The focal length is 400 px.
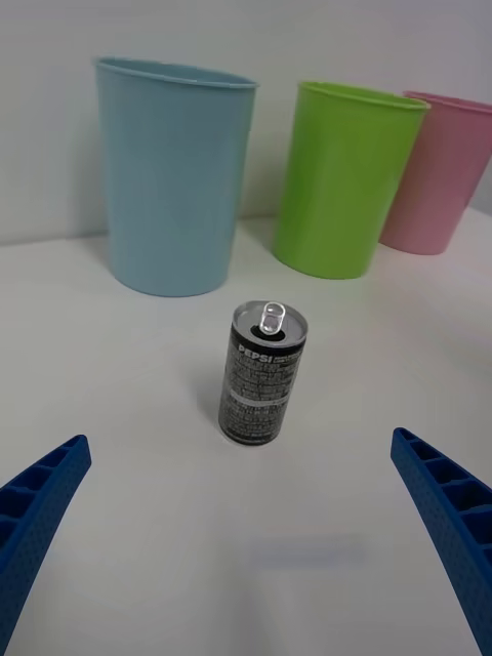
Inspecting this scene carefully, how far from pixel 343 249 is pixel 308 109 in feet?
0.58

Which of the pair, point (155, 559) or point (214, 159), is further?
point (214, 159)

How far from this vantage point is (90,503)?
0.25 meters

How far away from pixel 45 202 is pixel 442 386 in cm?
51.7

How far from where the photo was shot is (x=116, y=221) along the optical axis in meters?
0.44

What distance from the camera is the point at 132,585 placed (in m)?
0.22

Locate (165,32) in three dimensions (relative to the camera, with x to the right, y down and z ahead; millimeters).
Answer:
(-94, -355, 475)

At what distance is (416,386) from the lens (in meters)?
0.39

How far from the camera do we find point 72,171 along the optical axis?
51.2cm

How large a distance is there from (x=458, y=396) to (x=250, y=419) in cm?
22.1

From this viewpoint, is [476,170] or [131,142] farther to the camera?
[476,170]

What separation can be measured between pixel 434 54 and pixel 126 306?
0.67m

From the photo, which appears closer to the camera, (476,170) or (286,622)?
(286,622)

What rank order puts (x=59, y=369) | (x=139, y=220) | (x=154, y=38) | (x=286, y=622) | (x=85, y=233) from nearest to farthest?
(x=286, y=622)
(x=59, y=369)
(x=139, y=220)
(x=154, y=38)
(x=85, y=233)

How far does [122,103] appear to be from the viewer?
0.36m

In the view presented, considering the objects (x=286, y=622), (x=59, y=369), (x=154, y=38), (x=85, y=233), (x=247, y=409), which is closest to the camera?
(x=286, y=622)

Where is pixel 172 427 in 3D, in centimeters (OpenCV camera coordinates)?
(-5.6, 7.6, 31.3)

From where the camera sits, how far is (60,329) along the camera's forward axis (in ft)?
1.31

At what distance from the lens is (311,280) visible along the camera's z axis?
0.56 metres

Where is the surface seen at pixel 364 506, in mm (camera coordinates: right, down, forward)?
(82, 121, 274)

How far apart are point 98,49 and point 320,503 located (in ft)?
1.71

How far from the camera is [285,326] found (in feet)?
0.91

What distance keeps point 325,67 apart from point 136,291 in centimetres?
44.3
